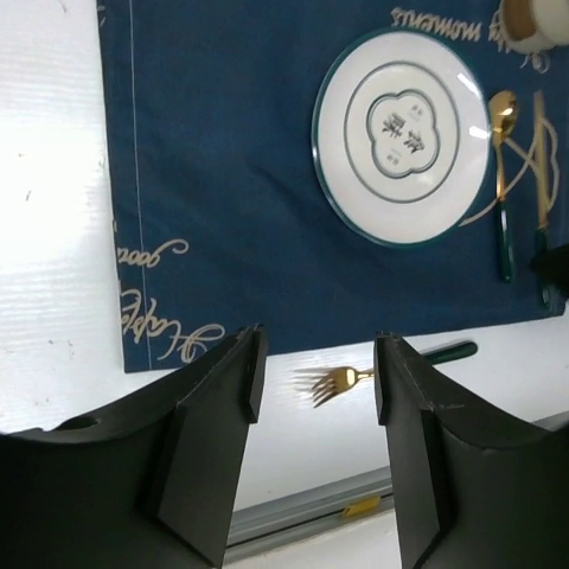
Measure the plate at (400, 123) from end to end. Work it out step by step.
Actual size ≈ 17.8 cm
Edges: (401, 31), (401, 245)
Size in the image = 245 − 31 = 214 px
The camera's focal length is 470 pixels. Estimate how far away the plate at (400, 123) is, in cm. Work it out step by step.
Distance = focal length × actual size ÷ size in the image = 470 × 17.8 ÷ 214 = 39.1 cm
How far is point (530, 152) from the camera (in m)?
0.470
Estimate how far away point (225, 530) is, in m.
0.114
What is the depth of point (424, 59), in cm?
39.5
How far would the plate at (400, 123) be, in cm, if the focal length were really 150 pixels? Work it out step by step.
Distance = focal length × actual size ÷ size in the image = 150 × 17.8 ÷ 214 = 12.5 cm
